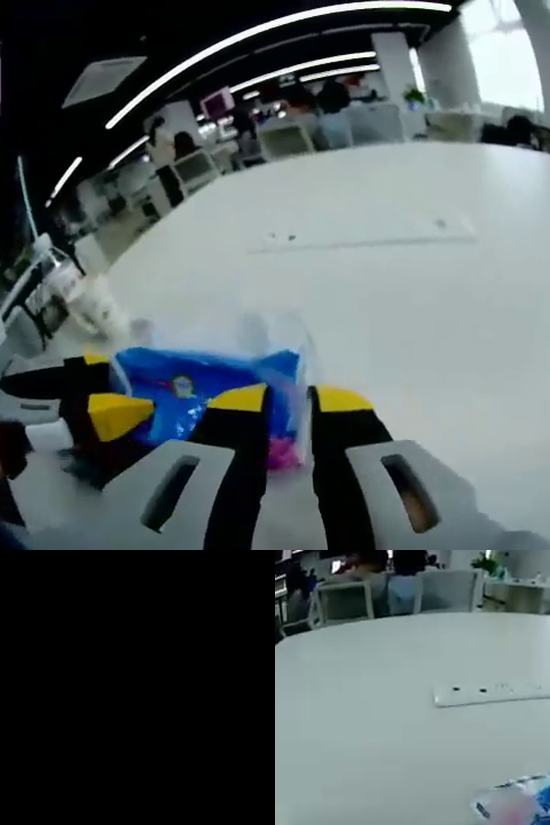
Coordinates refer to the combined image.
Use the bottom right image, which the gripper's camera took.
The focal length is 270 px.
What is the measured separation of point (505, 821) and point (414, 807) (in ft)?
0.272

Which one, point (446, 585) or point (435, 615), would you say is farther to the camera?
point (446, 585)

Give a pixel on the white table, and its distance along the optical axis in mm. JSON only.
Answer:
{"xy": [459, 744], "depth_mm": 244}

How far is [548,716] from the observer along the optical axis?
0.895ft

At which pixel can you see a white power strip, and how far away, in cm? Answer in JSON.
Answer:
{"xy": [529, 691], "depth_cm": 32.6}

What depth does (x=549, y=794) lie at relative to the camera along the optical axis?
119 millimetres

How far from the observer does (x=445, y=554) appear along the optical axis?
5.594 m

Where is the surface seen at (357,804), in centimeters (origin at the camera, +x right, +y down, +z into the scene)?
(-4.6, 8.4, 19.3)

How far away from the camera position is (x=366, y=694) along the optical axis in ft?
1.191

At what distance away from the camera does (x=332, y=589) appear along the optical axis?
181.8 centimetres

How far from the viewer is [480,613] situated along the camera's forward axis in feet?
2.776

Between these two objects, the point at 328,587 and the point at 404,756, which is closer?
the point at 404,756

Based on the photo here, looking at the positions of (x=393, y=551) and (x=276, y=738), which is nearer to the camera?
(x=276, y=738)

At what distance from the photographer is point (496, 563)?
3.077 meters

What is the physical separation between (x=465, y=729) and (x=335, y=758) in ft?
0.430

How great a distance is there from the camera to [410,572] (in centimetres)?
181.6

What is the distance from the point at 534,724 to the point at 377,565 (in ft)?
6.204

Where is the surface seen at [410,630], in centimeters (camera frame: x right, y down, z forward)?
(-1.1, -14.1, 67.0)

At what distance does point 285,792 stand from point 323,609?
76.02 inches
